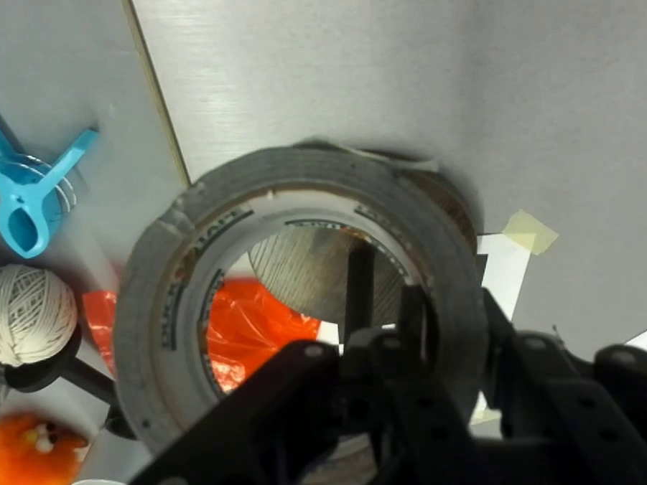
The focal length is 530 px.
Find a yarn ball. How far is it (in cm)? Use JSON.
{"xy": [18, 307], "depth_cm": 38.8}
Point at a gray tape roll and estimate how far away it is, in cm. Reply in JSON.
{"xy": [283, 186], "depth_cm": 14.7}
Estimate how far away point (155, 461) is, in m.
0.089
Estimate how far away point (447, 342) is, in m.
0.143
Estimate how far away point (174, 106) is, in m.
0.331
